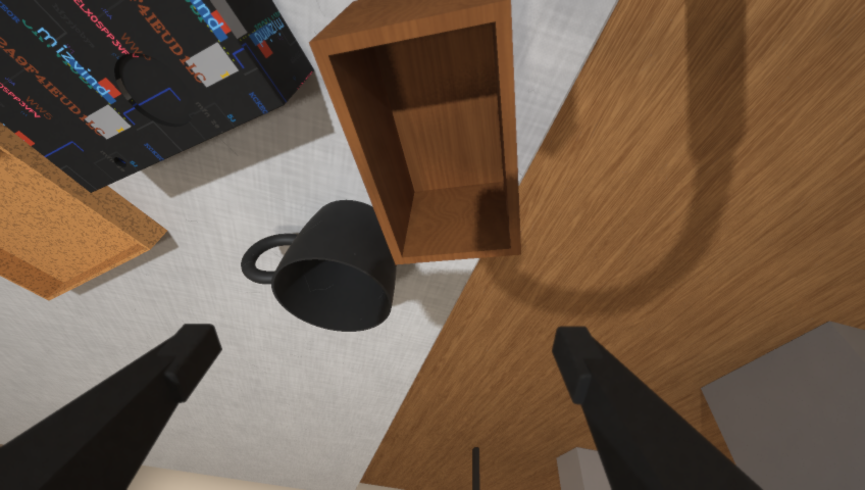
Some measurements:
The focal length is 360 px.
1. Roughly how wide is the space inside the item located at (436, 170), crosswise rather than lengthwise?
6.5 centimeters
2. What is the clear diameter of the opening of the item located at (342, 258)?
8.2 centimeters
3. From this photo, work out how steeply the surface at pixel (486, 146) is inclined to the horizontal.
0 deg
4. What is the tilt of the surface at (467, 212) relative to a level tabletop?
90 deg
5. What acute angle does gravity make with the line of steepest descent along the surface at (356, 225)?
7 deg
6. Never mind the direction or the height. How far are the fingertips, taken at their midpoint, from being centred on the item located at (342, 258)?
14.3 centimeters
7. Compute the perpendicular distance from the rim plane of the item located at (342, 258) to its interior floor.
6.2 centimeters
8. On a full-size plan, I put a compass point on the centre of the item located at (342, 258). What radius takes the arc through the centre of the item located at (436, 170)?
13.4 centimeters
